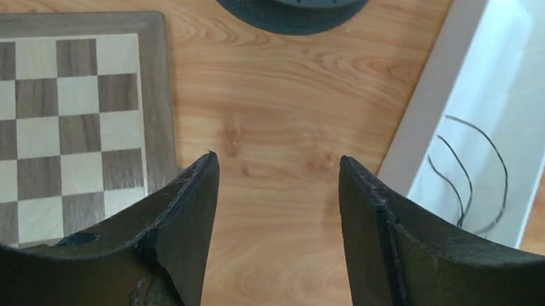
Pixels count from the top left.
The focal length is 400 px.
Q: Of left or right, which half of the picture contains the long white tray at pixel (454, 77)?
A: right
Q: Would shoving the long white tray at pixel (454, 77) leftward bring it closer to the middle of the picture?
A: yes
